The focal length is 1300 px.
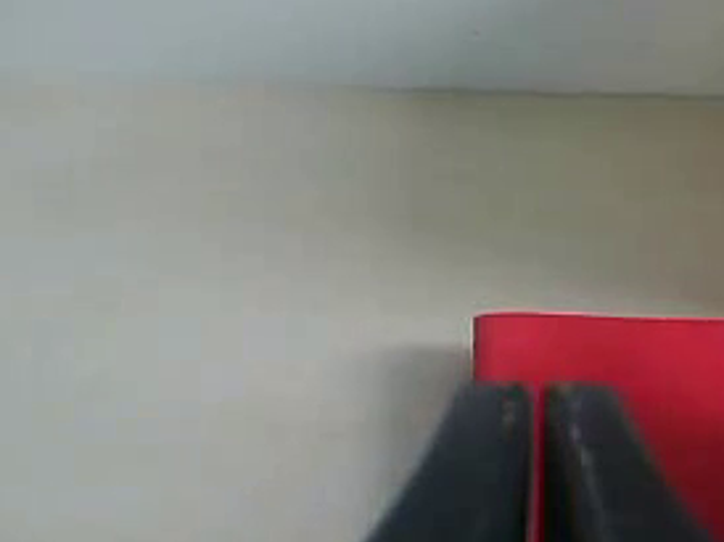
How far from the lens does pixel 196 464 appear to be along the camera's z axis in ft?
1.49

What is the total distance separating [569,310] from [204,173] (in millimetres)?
203

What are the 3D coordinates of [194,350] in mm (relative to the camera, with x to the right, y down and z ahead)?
(-62, 29, 510)

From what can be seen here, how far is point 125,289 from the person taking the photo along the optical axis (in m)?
0.55

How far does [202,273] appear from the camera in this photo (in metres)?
0.56

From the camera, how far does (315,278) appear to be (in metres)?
0.55

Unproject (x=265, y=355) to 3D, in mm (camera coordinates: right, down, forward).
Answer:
(-35, 31, 504)

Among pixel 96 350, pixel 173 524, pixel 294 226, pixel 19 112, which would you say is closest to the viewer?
pixel 173 524

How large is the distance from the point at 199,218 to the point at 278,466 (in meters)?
0.18

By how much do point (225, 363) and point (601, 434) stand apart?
1.317ft

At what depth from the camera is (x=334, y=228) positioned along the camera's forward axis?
1.915 feet

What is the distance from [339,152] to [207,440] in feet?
0.72

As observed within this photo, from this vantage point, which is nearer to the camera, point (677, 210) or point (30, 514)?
point (30, 514)

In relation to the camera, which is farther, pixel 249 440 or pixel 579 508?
pixel 249 440

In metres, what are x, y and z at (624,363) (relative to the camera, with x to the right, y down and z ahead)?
(0.095, 0.034, 0.471)

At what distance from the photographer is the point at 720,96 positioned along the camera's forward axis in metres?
0.69

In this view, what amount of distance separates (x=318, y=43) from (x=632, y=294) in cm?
25.4

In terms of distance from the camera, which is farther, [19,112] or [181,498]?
[19,112]

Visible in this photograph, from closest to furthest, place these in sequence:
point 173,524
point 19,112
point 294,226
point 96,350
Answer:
point 173,524 → point 96,350 → point 294,226 → point 19,112

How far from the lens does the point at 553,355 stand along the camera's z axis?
0.48 m

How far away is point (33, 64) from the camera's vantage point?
0.72 metres

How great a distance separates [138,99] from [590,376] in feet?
1.11

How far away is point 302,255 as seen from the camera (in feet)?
1.85
